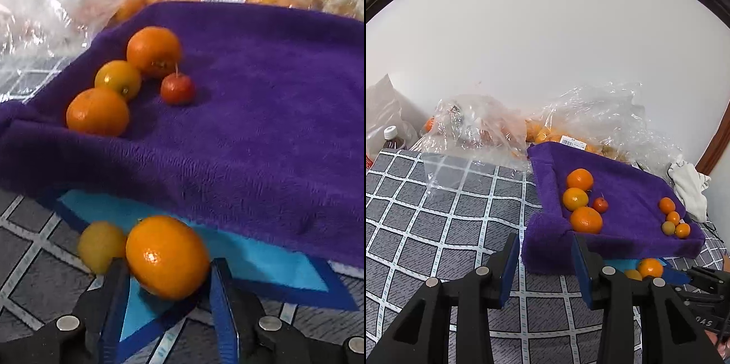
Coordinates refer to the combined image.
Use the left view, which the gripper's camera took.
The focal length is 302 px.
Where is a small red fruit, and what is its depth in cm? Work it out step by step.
Location: (177, 89)
Edges: (159, 89), (194, 89)
Size in the image = 194 - 159 = 35 px
Actual size ≈ 2.4 cm
Distance = focal length * actual size / size in the image = 302 * 2.4 / 35 = 20.7 cm
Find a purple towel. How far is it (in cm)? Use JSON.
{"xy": [260, 111], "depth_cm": 18.4}
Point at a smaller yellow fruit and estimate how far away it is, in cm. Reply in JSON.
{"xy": [100, 246], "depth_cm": 12.7}
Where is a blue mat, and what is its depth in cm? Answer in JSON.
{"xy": [265, 263], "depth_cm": 12.6}
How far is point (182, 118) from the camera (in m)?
0.192
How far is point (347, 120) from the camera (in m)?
0.167
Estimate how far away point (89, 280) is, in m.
0.138
